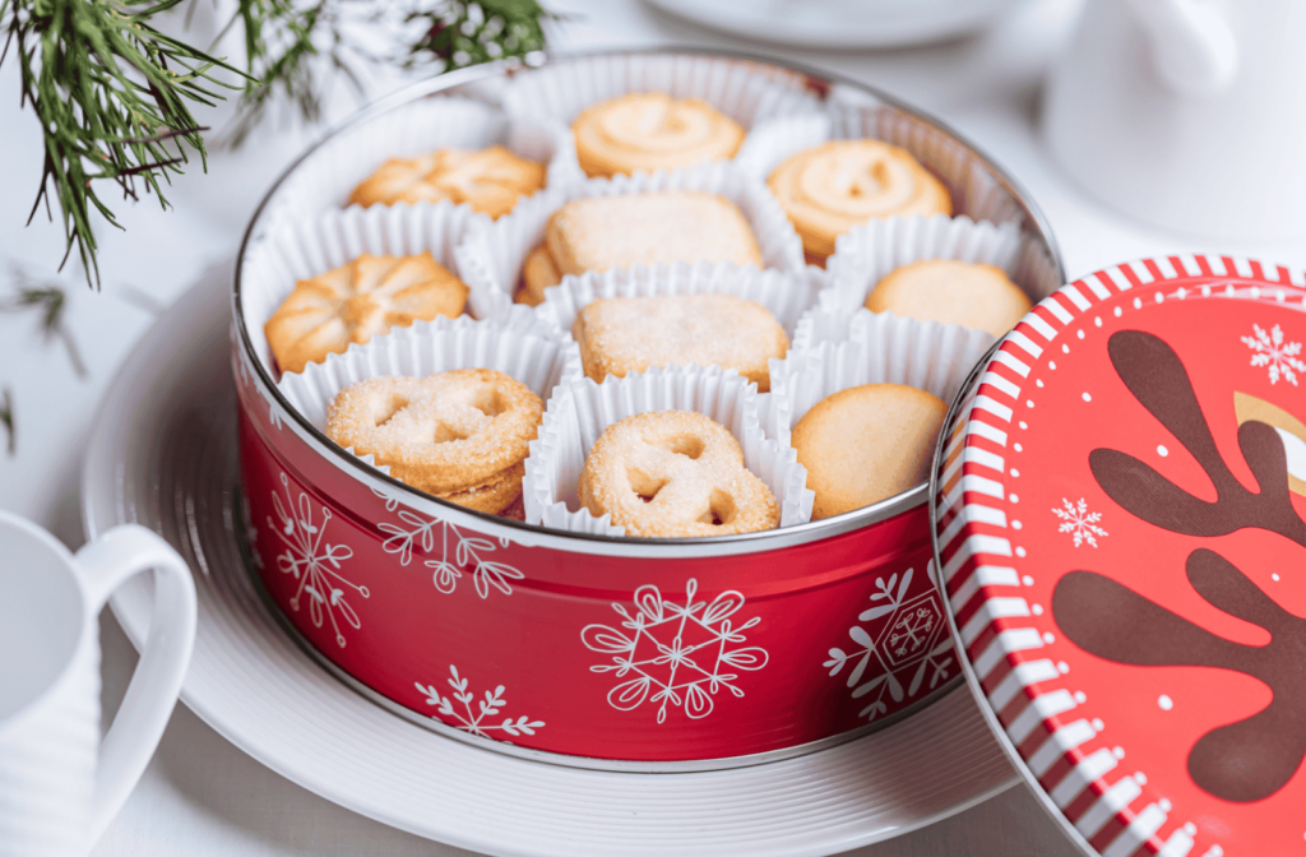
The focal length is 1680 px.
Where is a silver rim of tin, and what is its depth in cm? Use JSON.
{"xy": [610, 542], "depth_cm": 34.2}
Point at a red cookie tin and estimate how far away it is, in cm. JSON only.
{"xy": [605, 600], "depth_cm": 34.9}
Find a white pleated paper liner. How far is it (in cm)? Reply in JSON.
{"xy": [533, 214], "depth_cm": 45.8}
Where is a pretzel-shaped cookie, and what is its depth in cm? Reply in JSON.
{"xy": [444, 431], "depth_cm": 38.7}
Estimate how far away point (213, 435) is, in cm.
44.4
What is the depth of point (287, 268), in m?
0.44
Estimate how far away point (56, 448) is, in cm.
45.6
